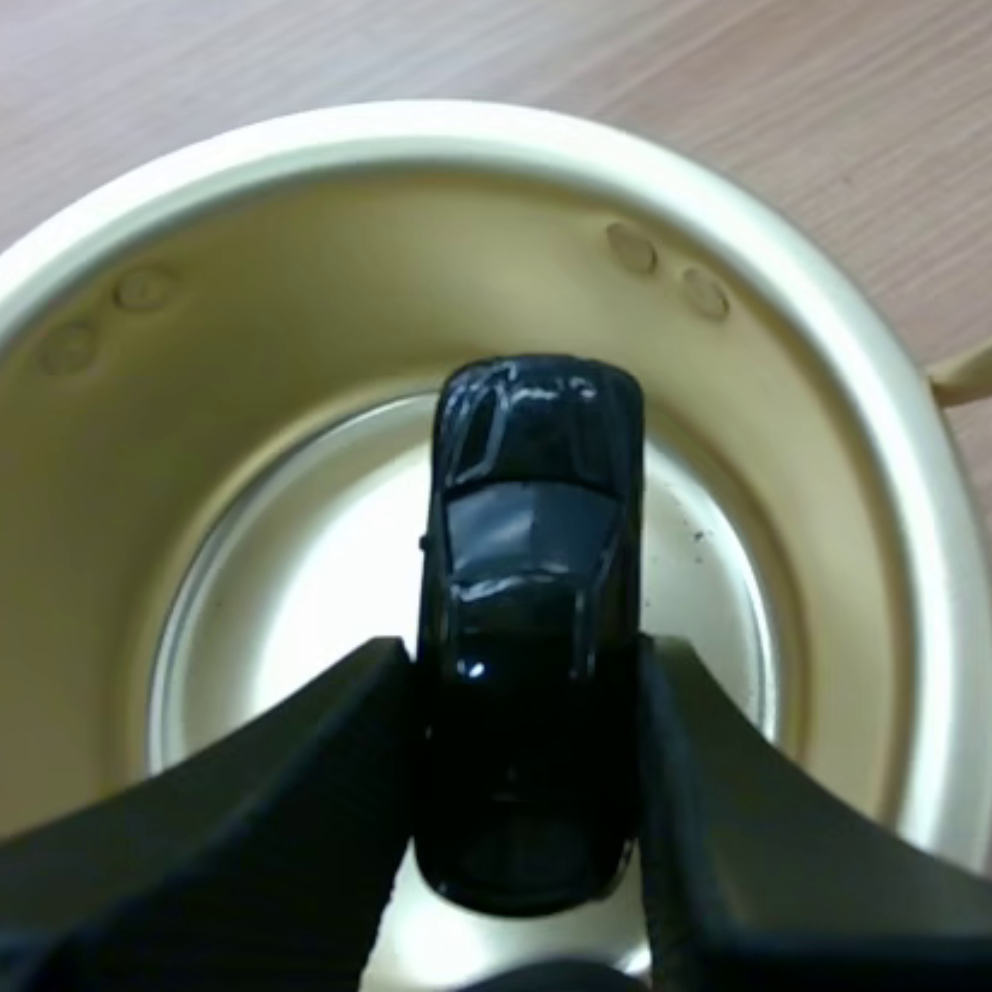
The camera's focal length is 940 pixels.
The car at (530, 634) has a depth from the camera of 10.7 cm.
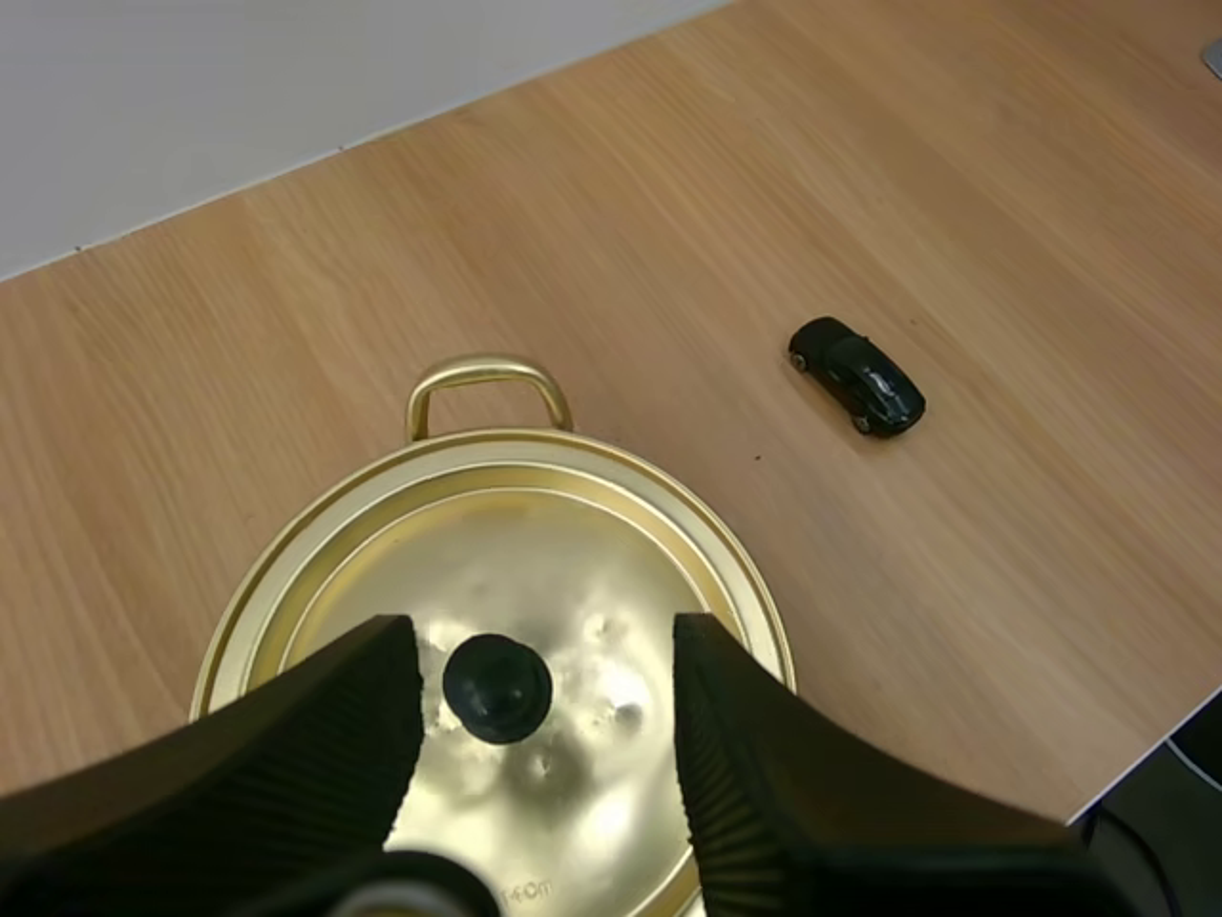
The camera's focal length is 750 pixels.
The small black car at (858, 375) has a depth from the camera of 32.5 cm.
